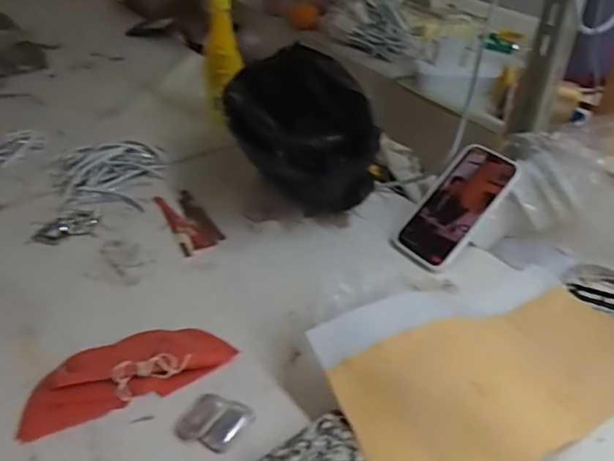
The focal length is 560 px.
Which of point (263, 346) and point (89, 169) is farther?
point (89, 169)

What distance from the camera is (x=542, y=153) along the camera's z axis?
0.69 metres

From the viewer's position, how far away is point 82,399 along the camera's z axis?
51.5cm

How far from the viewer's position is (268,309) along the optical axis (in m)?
0.63

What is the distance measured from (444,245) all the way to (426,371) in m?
0.22

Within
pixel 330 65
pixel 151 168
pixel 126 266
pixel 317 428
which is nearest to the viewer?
pixel 317 428

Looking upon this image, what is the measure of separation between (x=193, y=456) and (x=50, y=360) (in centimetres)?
18.9

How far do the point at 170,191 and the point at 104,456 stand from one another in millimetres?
420

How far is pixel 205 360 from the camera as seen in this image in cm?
55.0

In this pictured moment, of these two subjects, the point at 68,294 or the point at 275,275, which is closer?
the point at 68,294

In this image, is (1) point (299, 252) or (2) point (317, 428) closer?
(2) point (317, 428)

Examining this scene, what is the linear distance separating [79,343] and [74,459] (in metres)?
0.13

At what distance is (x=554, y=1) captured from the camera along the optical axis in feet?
2.16

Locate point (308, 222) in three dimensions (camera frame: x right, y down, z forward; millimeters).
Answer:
(2, -11, 768)

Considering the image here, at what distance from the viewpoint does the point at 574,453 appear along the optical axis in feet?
1.62

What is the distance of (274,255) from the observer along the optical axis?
2.329 feet

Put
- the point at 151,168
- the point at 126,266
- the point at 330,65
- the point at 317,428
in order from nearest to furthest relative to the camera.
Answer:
1. the point at 317,428
2. the point at 126,266
3. the point at 330,65
4. the point at 151,168

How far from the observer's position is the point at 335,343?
0.54m

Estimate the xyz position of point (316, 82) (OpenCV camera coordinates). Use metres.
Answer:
(0.013, -0.204, 0.772)

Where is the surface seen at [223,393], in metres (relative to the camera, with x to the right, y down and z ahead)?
(-0.079, 0.154, 0.528)

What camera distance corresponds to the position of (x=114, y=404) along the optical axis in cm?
51.7

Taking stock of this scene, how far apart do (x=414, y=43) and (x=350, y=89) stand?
41.2 cm

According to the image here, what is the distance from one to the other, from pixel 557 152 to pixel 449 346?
0.31 m
